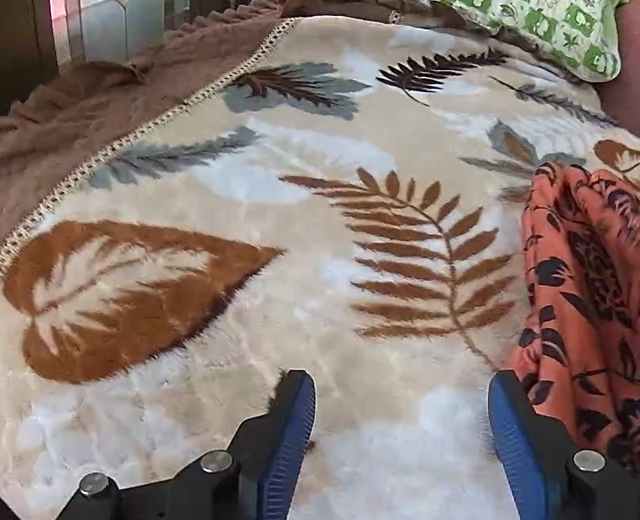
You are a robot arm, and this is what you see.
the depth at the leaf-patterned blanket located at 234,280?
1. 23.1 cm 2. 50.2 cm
1.
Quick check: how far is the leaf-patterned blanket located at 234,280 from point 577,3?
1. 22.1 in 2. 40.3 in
1.
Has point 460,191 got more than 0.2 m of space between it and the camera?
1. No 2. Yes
2.
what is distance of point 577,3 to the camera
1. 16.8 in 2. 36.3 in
1.
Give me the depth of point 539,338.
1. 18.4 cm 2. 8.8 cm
1.
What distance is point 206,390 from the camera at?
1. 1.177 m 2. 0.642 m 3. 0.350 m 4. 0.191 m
4.
